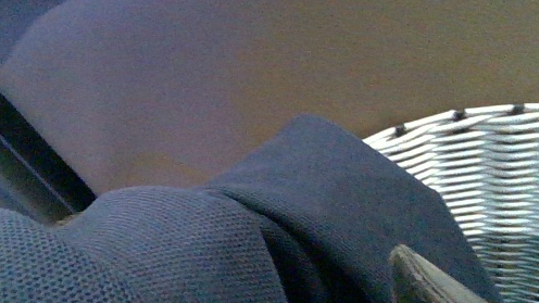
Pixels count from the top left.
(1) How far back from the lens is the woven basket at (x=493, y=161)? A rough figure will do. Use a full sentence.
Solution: The scene depth at the woven basket at (x=493, y=161) is 30 cm.
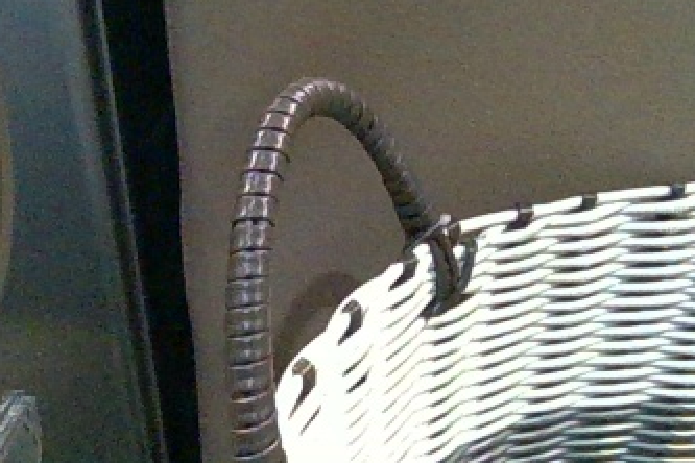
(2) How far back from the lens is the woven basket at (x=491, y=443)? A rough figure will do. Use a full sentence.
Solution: The scene depth at the woven basket at (x=491, y=443) is 40 cm.
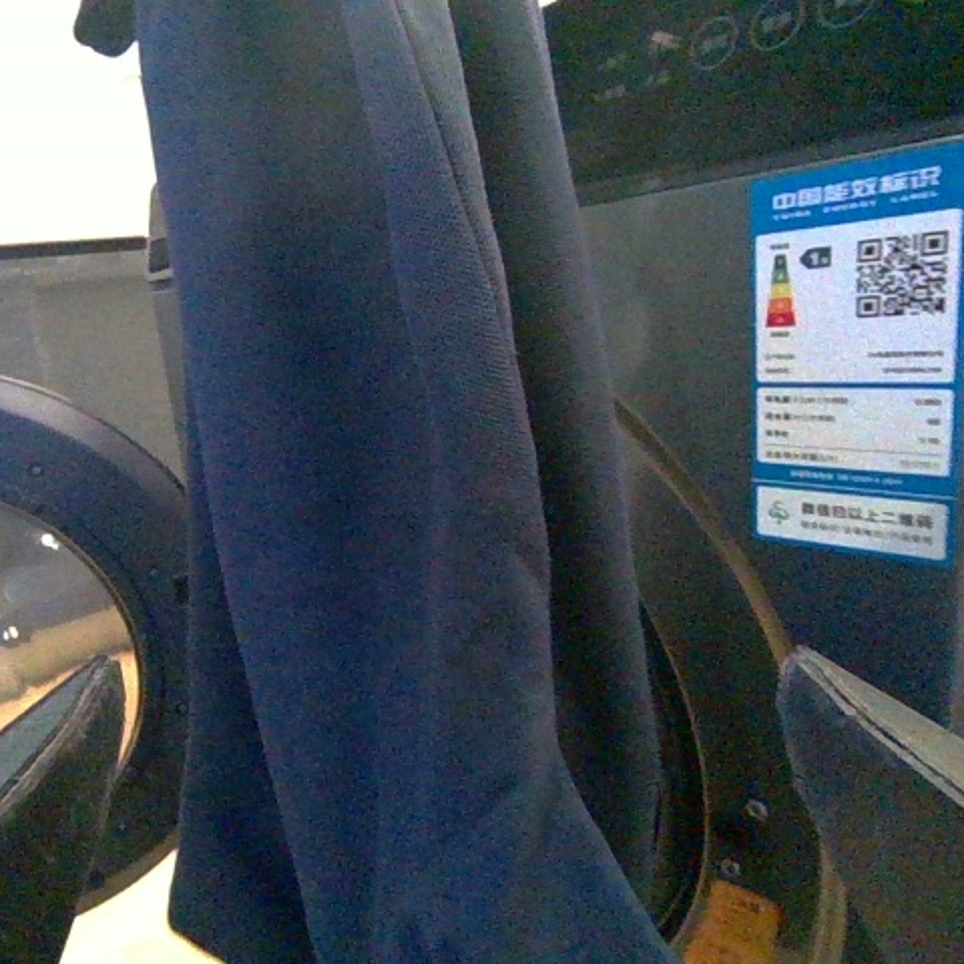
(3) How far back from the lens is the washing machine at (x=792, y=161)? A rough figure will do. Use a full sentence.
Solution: The scene depth at the washing machine at (x=792, y=161) is 27 cm.
